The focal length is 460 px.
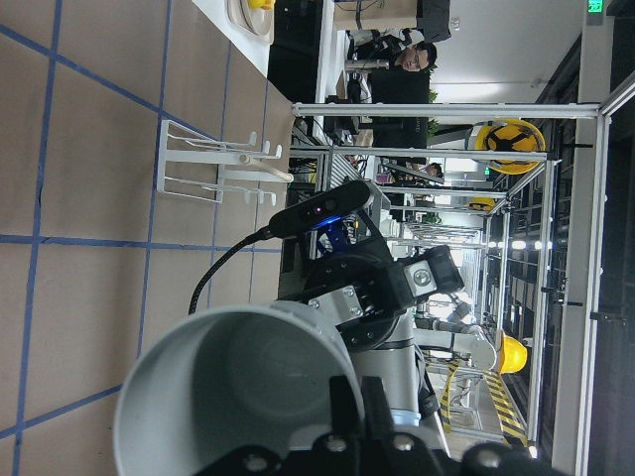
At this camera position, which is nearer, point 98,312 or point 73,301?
point 73,301

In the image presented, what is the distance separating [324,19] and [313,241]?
2010 mm

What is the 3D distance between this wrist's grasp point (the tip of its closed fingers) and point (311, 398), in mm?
64

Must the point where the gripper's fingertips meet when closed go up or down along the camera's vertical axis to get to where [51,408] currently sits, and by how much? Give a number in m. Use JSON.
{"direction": "down", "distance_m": 0.173}

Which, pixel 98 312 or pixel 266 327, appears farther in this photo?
pixel 98 312

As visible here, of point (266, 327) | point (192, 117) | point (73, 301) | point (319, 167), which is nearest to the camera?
point (266, 327)

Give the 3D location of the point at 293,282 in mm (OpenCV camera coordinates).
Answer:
(-21, 33, 359)

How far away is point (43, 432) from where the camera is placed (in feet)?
2.024

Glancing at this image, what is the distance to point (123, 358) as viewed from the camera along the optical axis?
77.0 cm

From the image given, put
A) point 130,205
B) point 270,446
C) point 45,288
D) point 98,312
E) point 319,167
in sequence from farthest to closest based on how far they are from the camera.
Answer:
1. point 319,167
2. point 130,205
3. point 98,312
4. point 45,288
5. point 270,446

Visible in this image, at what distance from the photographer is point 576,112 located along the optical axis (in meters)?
1.250

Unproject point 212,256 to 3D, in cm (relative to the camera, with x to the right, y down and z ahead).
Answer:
(-24.4, 3.7, 104.3)

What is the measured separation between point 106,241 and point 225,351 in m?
0.565

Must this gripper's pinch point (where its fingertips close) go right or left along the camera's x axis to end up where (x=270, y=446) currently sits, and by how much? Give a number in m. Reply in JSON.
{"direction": "left", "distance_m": 0.034}

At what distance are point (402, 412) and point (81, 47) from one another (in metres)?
0.619

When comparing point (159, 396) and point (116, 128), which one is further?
point (116, 128)

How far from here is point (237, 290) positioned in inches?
46.50

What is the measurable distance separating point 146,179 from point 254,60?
26.66 inches

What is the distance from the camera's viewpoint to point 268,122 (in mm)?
1299

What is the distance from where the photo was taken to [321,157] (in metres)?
2.111

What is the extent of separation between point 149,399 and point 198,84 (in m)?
0.869

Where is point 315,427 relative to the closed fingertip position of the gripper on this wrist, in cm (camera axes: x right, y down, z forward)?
(-1.5, 2.8, 4.8)

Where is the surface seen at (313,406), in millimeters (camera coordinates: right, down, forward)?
(-3, 79, 217)

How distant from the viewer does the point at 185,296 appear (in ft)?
3.080

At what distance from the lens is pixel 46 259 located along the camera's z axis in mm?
600

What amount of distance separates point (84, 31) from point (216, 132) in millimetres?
399

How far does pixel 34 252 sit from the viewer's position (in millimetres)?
580
